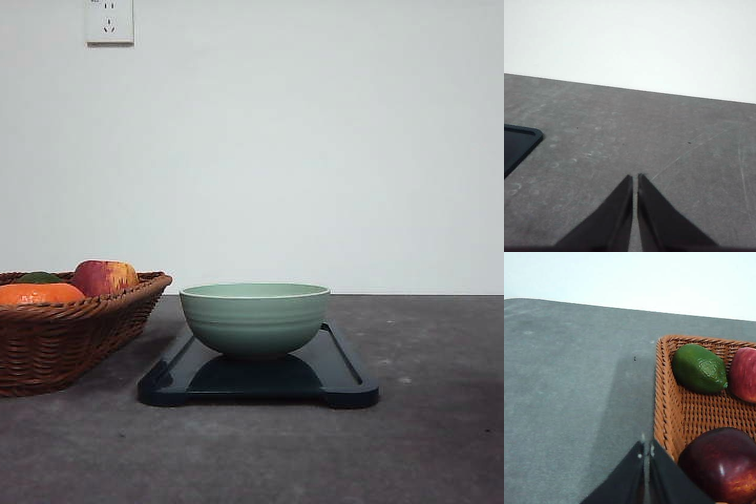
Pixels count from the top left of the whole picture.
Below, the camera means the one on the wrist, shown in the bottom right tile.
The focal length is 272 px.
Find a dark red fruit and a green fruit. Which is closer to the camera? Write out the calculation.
Dark red fruit: at (725, 465), depth ≈ 19.6 cm
Green fruit: at (699, 368), depth ≈ 35.0 cm
Depths: 19.6 < 35.0
Answer: dark red fruit
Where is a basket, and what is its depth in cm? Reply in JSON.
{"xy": [668, 401], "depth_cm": 25.6}
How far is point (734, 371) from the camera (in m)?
0.351
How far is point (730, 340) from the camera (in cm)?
40.8
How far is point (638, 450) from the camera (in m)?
0.113
